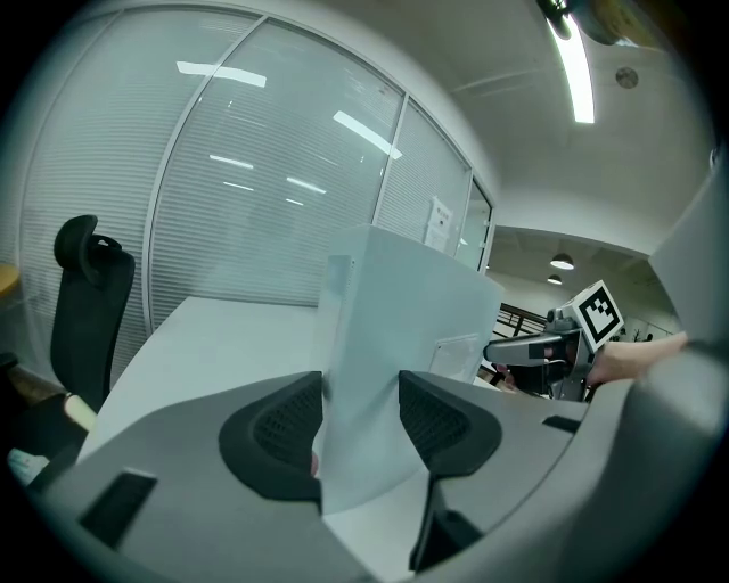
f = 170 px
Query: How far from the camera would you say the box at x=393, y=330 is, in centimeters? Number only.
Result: 10.0
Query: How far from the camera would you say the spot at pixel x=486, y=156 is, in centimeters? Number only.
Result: 173.0
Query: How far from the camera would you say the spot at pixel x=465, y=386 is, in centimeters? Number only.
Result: 6.8
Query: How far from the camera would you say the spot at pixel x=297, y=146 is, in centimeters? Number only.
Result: 69.1
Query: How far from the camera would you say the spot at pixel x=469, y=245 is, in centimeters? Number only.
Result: 199.2
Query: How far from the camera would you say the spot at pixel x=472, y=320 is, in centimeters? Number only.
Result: 13.9
